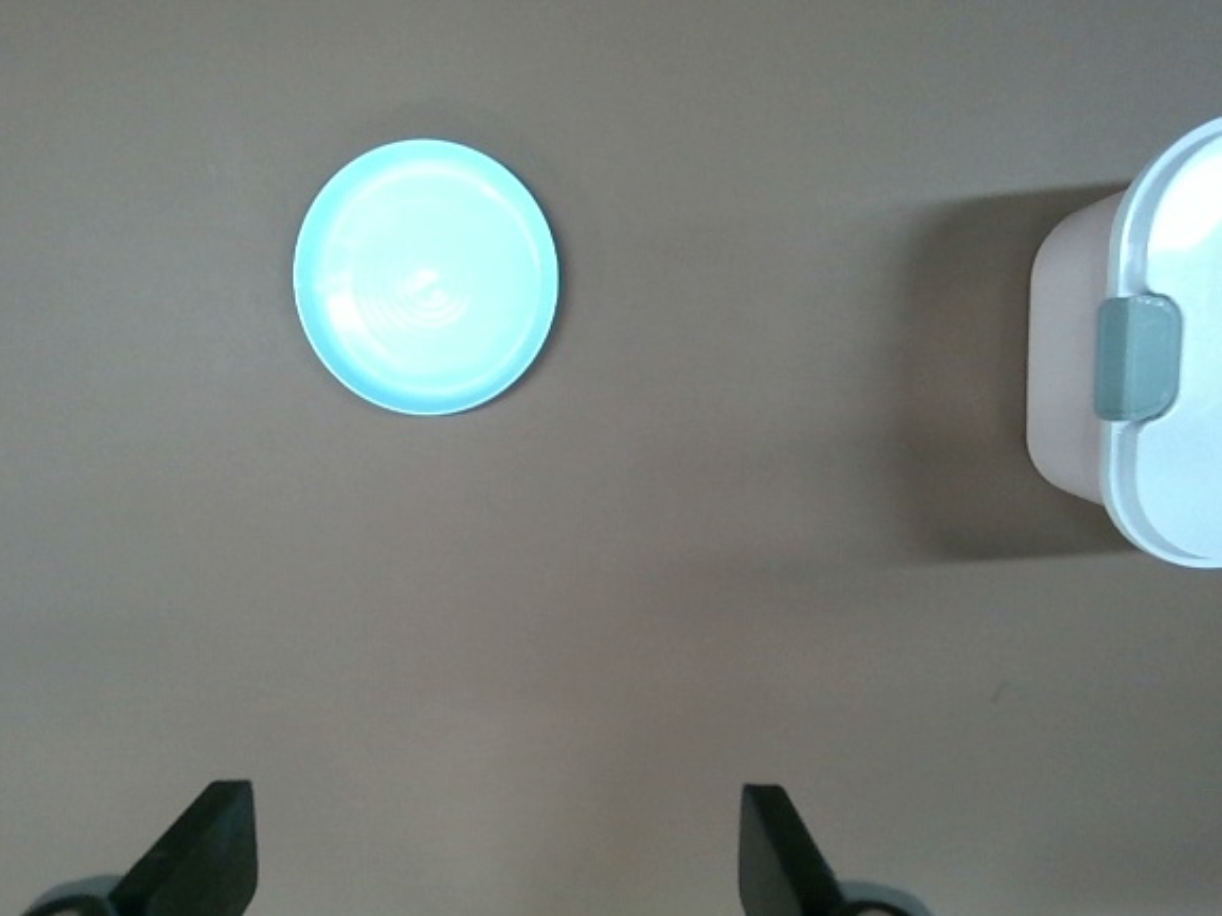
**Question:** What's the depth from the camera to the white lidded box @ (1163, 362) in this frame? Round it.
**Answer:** 43 cm

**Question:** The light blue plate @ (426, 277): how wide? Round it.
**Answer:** 19 cm

